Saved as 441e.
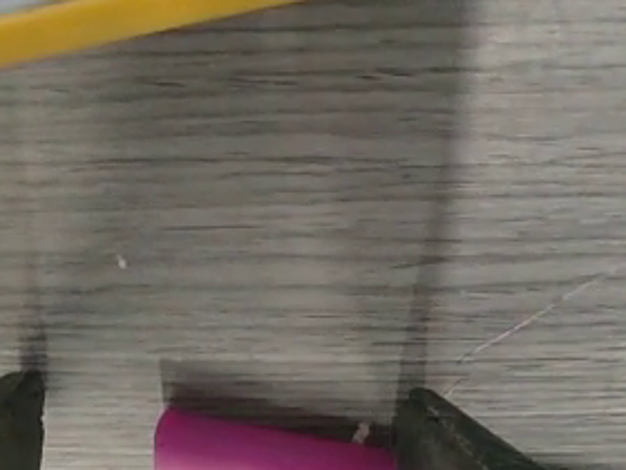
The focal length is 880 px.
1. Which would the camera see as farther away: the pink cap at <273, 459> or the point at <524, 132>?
pink cap at <273, 459>
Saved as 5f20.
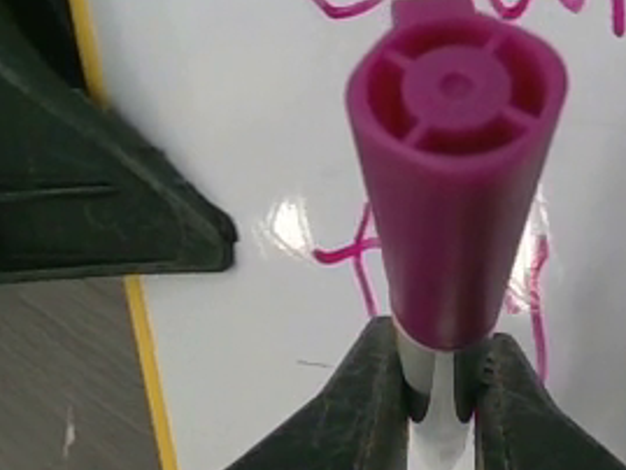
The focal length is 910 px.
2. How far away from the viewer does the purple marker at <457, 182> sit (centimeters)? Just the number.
5.9
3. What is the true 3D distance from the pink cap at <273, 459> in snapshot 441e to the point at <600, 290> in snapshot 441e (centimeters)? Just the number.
6.0
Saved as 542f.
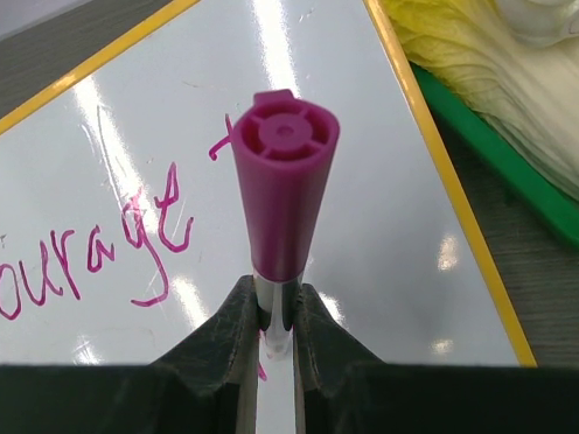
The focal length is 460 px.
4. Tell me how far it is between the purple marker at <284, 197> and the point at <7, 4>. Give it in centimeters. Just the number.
76.1
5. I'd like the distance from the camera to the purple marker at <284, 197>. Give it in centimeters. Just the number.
6.4
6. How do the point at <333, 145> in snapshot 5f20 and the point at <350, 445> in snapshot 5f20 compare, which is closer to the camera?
point at <350, 445> in snapshot 5f20
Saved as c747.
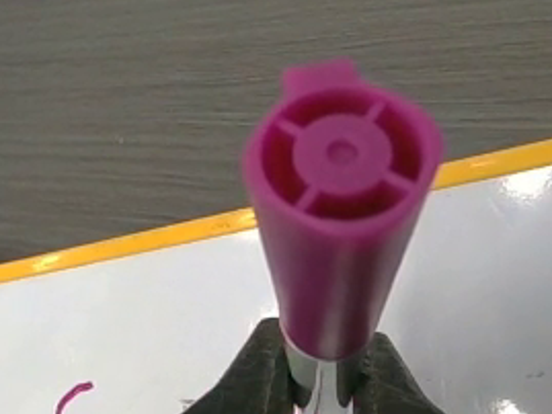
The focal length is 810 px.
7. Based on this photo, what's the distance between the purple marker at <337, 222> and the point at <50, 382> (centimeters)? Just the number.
20.0
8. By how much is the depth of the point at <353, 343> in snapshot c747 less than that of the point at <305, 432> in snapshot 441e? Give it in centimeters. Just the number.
6.1
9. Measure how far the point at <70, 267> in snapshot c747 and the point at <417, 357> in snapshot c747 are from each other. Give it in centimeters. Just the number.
10.3
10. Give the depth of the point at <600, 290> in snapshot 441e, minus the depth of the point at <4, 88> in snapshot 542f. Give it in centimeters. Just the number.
-46.0
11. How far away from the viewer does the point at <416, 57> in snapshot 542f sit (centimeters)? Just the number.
25.1
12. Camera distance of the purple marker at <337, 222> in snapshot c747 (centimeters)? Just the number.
6.2
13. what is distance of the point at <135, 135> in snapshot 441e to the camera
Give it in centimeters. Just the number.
12.4
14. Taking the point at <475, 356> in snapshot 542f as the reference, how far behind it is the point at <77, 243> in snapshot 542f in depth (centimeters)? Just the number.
4.3
